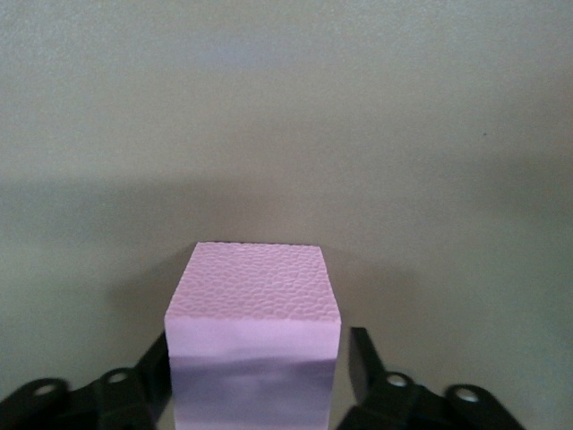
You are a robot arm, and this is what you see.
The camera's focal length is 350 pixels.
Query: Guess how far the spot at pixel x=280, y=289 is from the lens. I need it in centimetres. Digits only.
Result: 13.5
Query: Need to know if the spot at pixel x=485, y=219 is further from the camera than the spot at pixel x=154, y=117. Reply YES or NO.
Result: YES
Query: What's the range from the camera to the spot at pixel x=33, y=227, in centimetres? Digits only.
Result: 16.8
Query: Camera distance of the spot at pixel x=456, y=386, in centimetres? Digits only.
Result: 10.7
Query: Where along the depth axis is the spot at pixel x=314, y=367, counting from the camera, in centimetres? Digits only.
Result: 12.4
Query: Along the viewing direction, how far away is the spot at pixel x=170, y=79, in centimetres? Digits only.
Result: 14.9
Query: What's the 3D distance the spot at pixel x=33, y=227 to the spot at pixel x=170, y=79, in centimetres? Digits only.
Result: 10.0
